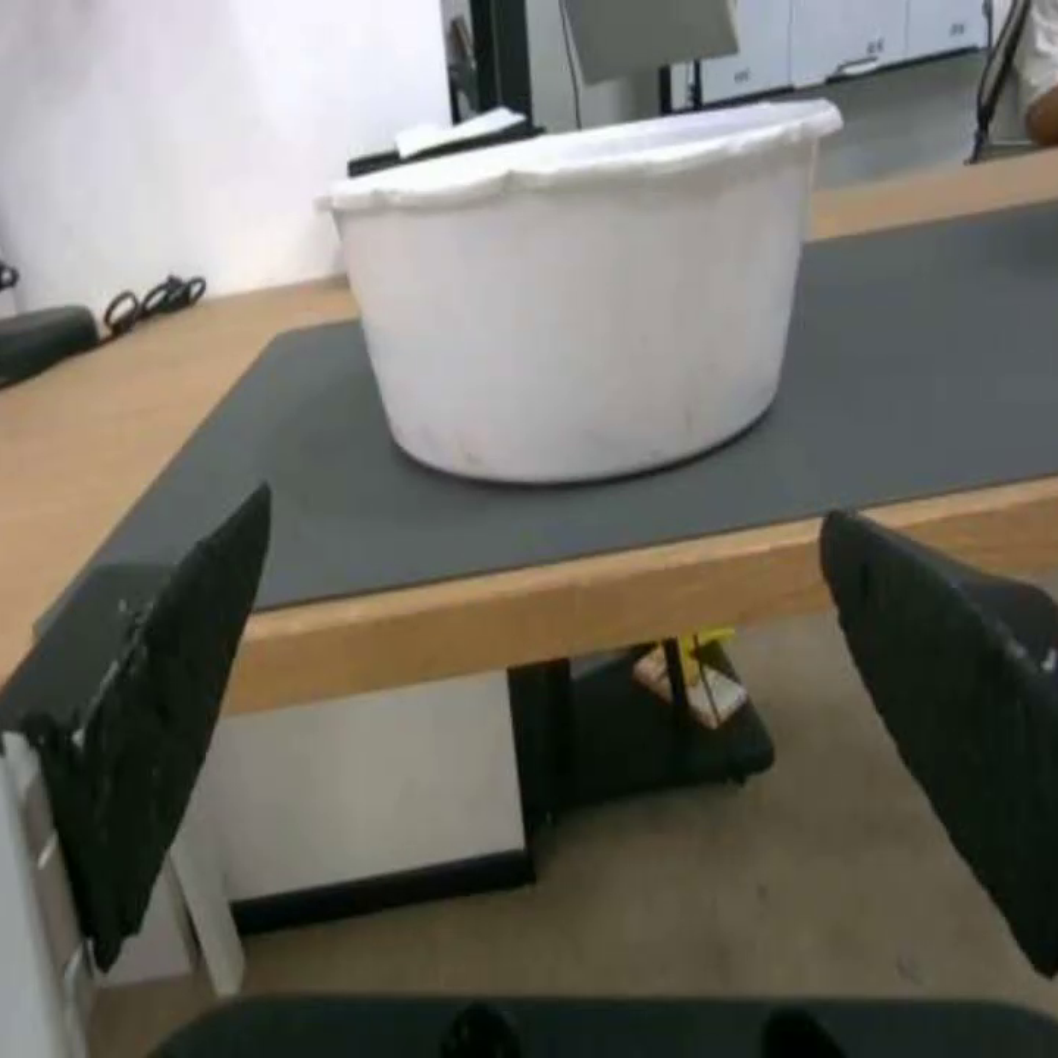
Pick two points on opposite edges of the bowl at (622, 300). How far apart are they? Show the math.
Real span ≈ 18.1 cm
Endpoints: (364, 339), (796, 274)
Span in pixels = sqrt((796 - 364)^2 + (339 - 274)^2) = 437 px
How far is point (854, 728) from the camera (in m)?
1.37
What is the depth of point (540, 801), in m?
1.24
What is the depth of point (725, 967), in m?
1.04
